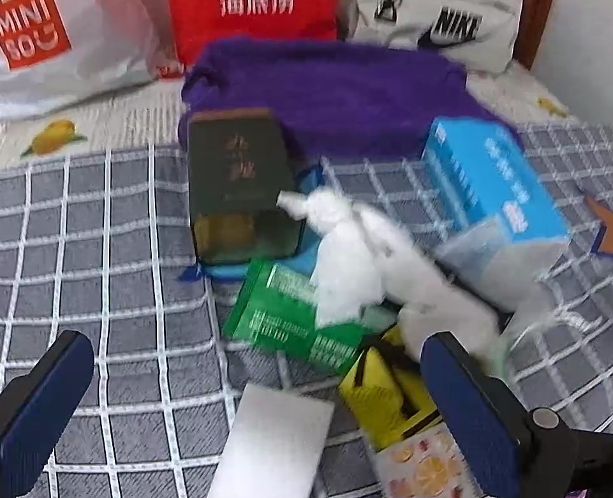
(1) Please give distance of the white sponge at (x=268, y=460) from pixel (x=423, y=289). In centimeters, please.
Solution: 13.5
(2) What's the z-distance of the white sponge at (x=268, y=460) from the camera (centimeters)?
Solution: 18.1
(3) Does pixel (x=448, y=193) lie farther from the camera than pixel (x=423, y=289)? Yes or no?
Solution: yes
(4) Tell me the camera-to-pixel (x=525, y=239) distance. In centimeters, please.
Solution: 27.3
